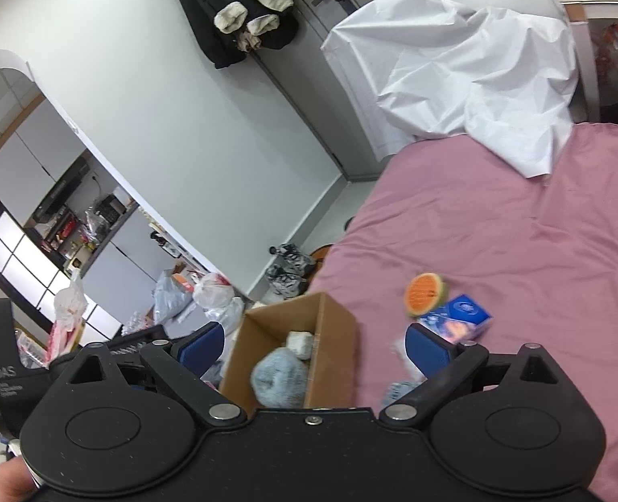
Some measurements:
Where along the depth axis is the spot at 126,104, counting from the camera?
1.052m
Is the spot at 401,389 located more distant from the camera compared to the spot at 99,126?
No
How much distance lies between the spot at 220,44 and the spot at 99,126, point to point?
0.663m
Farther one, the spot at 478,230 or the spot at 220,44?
The spot at 220,44
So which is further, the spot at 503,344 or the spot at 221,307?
The spot at 221,307
